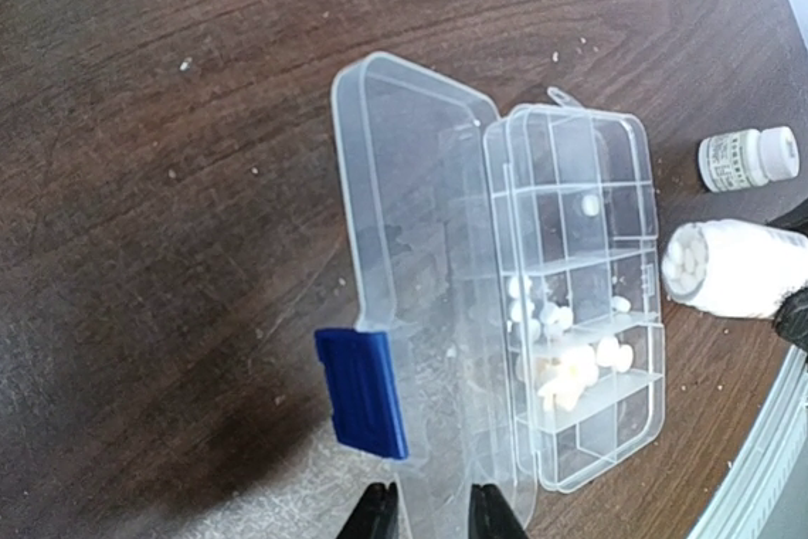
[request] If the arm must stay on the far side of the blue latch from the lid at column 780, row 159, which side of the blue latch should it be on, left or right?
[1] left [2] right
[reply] 1
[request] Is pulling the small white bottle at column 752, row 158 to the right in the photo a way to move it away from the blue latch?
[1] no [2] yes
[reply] 2
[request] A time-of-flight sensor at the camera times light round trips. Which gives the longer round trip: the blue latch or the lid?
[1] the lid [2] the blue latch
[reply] 1
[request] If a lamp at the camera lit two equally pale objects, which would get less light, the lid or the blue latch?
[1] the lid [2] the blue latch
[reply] 1
